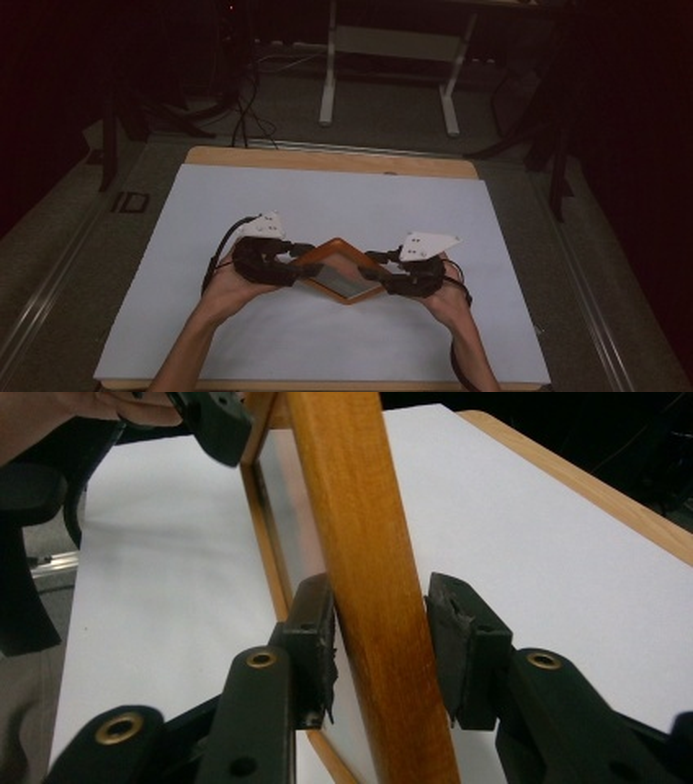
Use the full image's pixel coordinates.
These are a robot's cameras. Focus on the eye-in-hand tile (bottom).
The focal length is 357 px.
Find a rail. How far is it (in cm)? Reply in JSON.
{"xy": [368, 570], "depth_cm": 8.5}
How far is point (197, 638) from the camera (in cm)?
25.1
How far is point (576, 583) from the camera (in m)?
0.30
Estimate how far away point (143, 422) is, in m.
0.23
